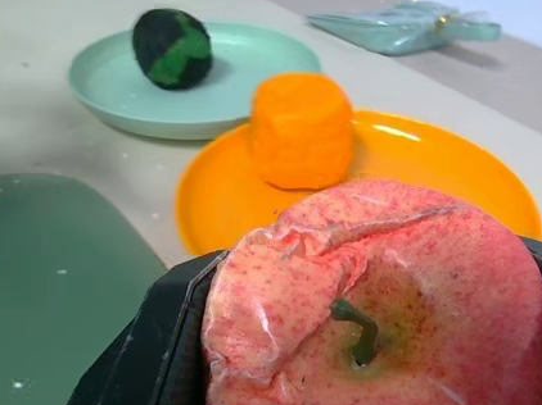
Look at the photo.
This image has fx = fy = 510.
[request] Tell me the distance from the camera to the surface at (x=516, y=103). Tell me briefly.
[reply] The surface at (x=516, y=103) is at a depth of 17 inches.
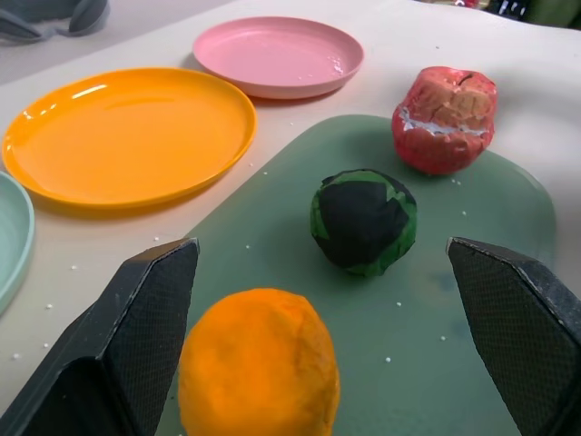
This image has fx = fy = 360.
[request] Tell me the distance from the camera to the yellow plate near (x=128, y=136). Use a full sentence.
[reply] The yellow plate near (x=128, y=136) is at a depth of 12 inches.
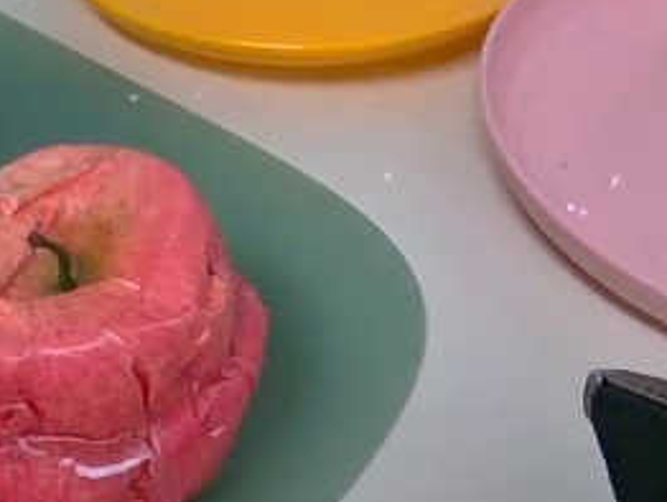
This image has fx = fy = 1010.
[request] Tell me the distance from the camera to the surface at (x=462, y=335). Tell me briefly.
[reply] The surface at (x=462, y=335) is at a depth of 10 inches.
